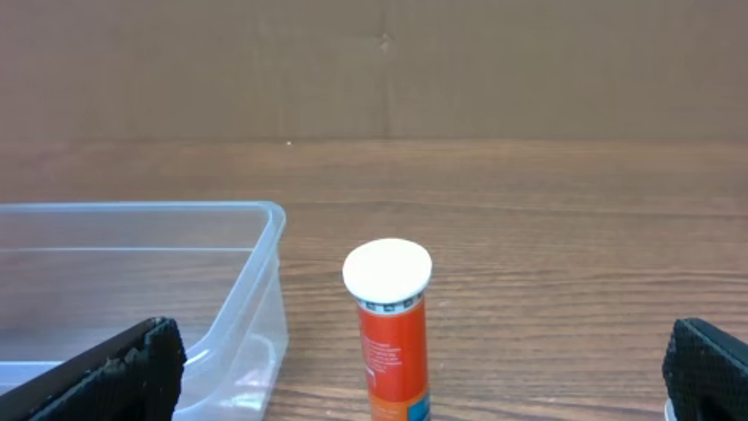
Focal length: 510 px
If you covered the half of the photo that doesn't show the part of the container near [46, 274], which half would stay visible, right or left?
left
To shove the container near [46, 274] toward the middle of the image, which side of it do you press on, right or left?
left
